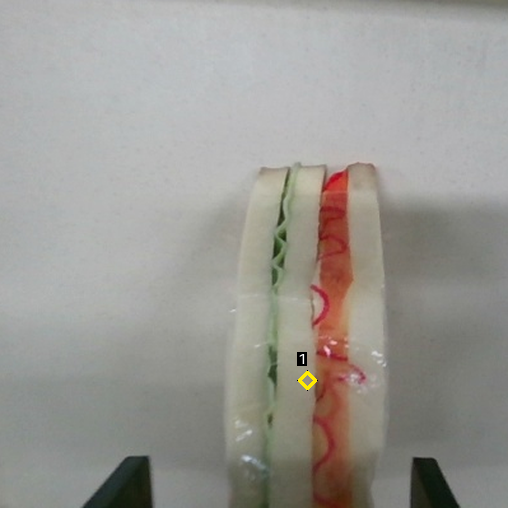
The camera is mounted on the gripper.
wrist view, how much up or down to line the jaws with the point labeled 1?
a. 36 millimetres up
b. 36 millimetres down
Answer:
a. 36 millimetres up
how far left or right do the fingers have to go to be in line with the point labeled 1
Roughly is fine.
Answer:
8 millimetres to the right
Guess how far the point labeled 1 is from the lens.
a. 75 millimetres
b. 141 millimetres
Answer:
b. 141 millimetres
